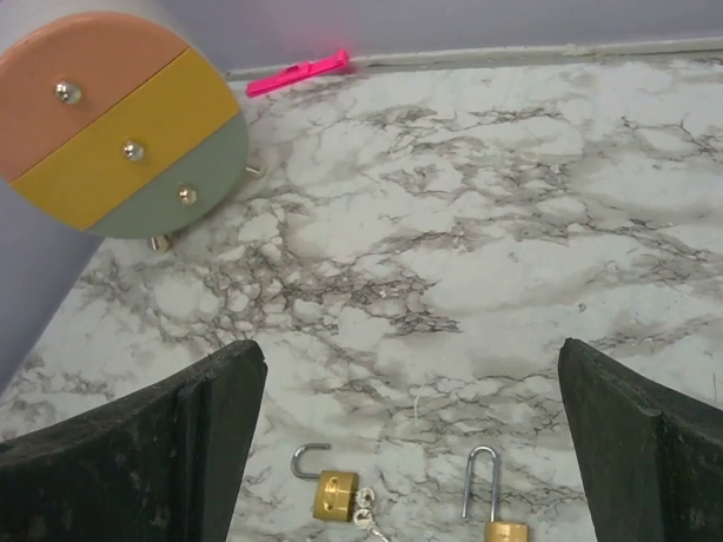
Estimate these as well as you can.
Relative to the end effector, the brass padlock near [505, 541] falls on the right.
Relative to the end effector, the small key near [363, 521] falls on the left.
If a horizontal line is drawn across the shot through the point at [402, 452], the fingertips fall above it.
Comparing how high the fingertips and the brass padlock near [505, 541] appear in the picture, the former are higher.
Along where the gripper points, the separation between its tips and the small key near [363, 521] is 3 cm.
